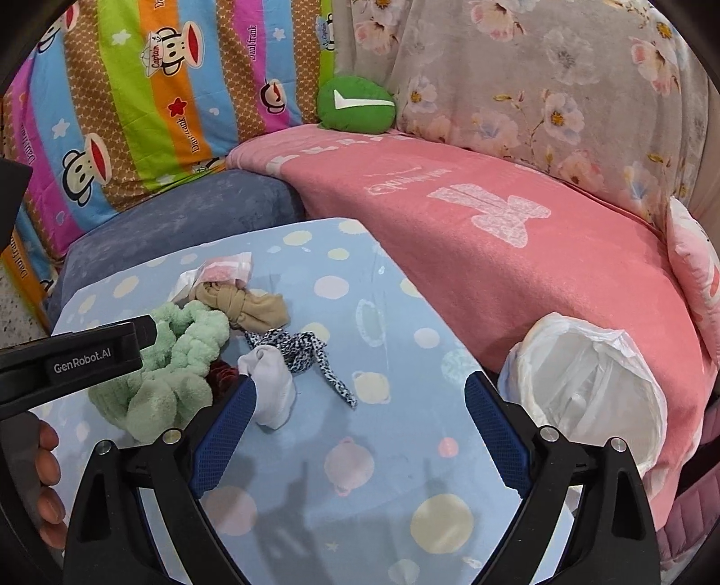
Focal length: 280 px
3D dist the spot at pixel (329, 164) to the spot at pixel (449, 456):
0.68 m.
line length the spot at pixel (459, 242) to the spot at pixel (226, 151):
0.94 m.
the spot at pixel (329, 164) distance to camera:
0.65 m.
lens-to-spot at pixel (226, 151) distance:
0.86 m.
